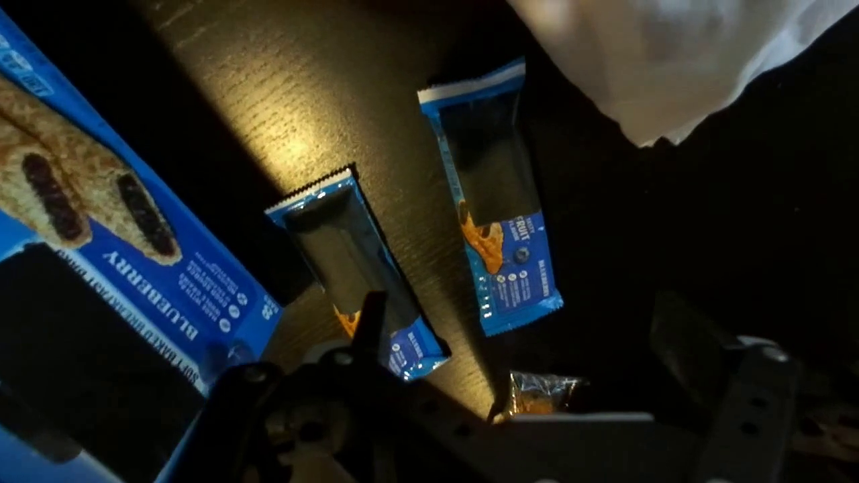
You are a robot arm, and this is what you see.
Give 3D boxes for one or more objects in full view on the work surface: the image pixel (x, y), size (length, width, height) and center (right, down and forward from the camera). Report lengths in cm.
1. blue snack bar wrapper: [486, 164]; [14.2, 4.8, 1.5]; [3.8, -1.6, 26.1] cm

